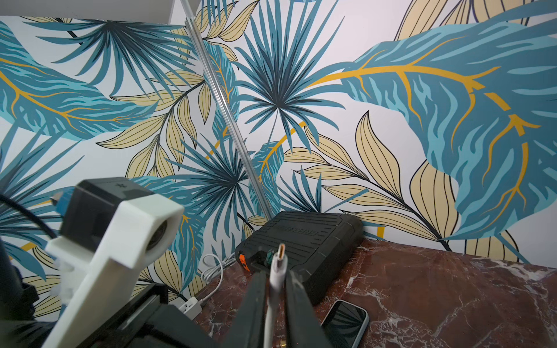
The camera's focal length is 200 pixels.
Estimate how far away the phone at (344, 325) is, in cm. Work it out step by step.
Physical span: about 7.4 cm
Edges: (326, 317), (362, 334)
Span in pixels = sqrt((362 - 326)^2 + (334 - 317)^2) = 40 px
Distance from the camera = focal length * physical span / span in pixels = 200 * 7.4 / 40 = 37.0 cm
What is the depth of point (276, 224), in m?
0.759
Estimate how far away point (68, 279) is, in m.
0.105
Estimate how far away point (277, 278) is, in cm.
8.4
